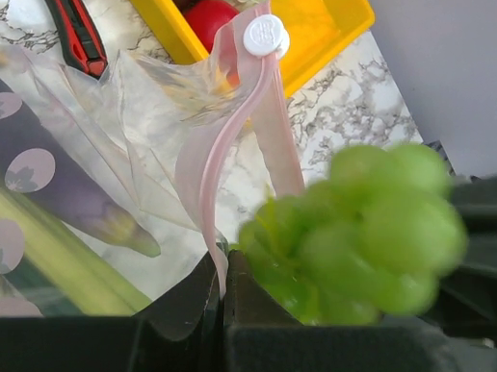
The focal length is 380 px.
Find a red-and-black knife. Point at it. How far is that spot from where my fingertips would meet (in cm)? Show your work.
Where the fingertips would meet: pixel (225, 258), depth ≈ 14.9 cm
Red-and-black knife: pixel (79, 37), depth ≈ 36.6 cm
Ahead = object depth − fingertip depth = 36.6 − 14.9 = 21.7 cm
Right of the fingertips ≈ -15.2 cm
Down from the fingertips ≈ -18.9 cm
Total distance = √(ahead² + right² + down²) = √(21.7² + (-15.2)² + (-18.9)²) = 32.5 cm
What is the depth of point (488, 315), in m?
0.143
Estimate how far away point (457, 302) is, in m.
0.152
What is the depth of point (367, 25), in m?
0.613
